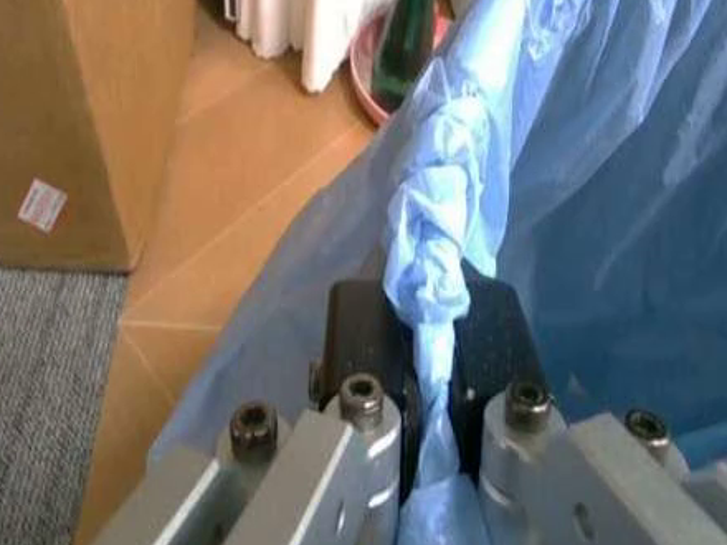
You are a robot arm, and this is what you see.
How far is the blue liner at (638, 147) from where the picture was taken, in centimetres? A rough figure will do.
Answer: 20
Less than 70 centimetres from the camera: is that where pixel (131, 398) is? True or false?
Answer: true
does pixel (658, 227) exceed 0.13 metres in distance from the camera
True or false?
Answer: true
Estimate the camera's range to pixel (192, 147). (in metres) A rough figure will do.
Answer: 0.64
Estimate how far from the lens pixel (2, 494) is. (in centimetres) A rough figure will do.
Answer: 44
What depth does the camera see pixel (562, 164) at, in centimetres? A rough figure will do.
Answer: 20
